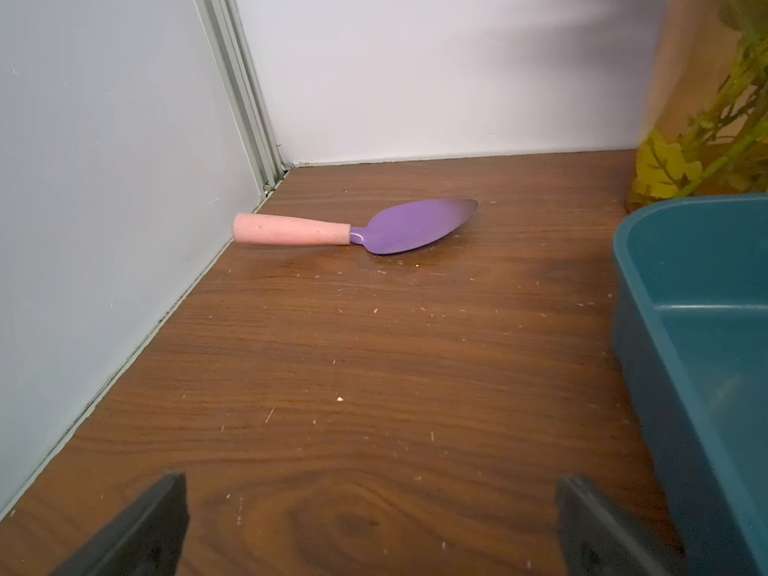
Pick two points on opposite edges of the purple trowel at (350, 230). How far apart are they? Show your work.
Physical size ≈ 20.6 cm
Endpoints: (235, 240), (463, 222)
Size in the image = √((463 − 235)² + (240 − 222)²) = 229 px
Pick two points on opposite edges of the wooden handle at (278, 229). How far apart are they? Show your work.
Physical size ≈ 10.8 cm
Endpoints: (233, 227), (349, 233)
Size in the image = √((349 − 233)² + (233 − 227)²) = 116 px
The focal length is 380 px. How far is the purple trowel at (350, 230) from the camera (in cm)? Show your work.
Depth = focal length × physical size ÷ size in the image = 380 × 20.6 ÷ 229 = 34.2 cm
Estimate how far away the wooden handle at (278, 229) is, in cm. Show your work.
Depth = focal length × physical size ÷ size in the image = 380 × 10.8 ÷ 116 = 35.4 cm
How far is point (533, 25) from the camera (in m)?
0.396
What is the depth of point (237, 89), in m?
0.467
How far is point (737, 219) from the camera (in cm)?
20.1
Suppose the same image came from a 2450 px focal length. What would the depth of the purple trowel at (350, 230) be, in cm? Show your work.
Depth = focal length × physical size ÷ size in the image = 2450 × 20.6 ÷ 229 = 220.4 cm
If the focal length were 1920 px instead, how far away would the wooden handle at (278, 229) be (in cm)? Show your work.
Depth = focal length × physical size ÷ size in the image = 1920 × 10.8 ÷ 116 = 178.8 cm
